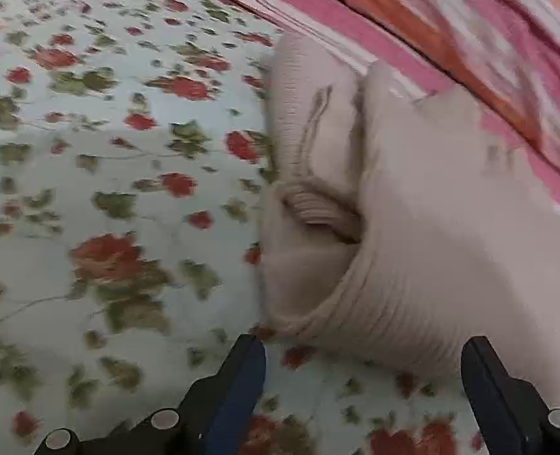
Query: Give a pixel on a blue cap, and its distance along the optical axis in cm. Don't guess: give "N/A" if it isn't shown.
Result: N/A
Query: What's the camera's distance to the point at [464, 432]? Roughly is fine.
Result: 13 centimetres.
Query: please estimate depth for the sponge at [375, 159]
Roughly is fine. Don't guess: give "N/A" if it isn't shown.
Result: N/A
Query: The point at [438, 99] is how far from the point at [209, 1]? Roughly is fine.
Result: 22 centimetres.
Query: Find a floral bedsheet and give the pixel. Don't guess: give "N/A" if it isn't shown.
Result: [52, 183]
